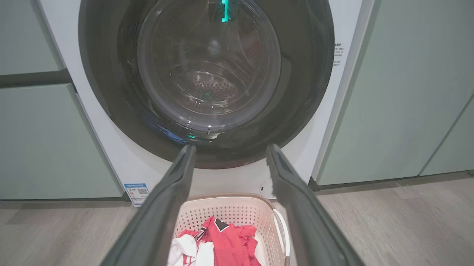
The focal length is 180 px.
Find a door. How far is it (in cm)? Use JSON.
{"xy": [110, 92], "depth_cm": 37.7}
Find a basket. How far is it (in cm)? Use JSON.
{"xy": [229, 208], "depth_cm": 55.2}
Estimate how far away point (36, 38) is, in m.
0.332
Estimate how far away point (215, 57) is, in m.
0.408
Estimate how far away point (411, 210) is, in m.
0.645
